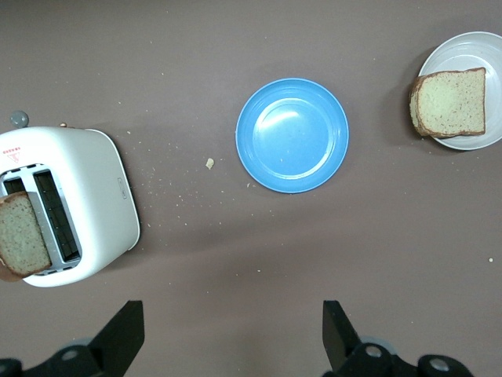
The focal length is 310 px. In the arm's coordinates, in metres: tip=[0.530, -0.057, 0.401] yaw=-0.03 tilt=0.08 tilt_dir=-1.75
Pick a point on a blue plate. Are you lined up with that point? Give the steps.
Blue plate: pixel (292, 133)
Spot straight below the gripper: (250, 189)
Gap right in the image ≈ 0.076 m
Gap up in the image ≈ 0.101 m
Image right, in the arm's axes = (cos(yaw), sin(yaw)) = (cos(-0.03), sin(-0.03)) = (1.000, -0.030)
Image up, in the arm's axes = (-sin(yaw), cos(yaw)) = (0.030, 1.000)
Move = gap right × image right + gap up × image up = 0.076 × (1.000, -0.030) + 0.101 × (0.030, 1.000) = (0.079, 0.099) m
New position = tip + move = (0.530, -0.057) + (0.079, 0.099) = (0.609, 0.042) m
Length of the move = √(0.079² + 0.099²) = 0.127 m
Lined up (within 0.02 m)? 0.127 ≥ 0.02, so no
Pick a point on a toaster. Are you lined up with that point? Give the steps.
Toaster: pixel (68, 169)
Spot straight below the gripper: (250, 189)
Gap right in the image ≈ -0.239 m
Gap up in the image ≈ 0.057 m
Image right, in the arm's axes = (cos(yaw), sin(yaw)) = (cos(-0.03), sin(-0.03)) = (1.000, -0.030)
Image up, in the arm's axes = (-sin(yaw), cos(yaw)) = (0.030, 1.000)
Move = gap right × image right + gap up × image up = -0.239 × (1.000, -0.030) + 0.057 × (0.030, 1.000) = (-0.237, 0.064) m
New position = tip + move = (0.530, -0.057) + (-0.237, 0.064) = (0.293, 0.007) m
Length of the move = √((-0.237)² + 0.064²) = 0.245 m
Lined up (within 0.02 m)? 0.245 ≥ 0.02, so no
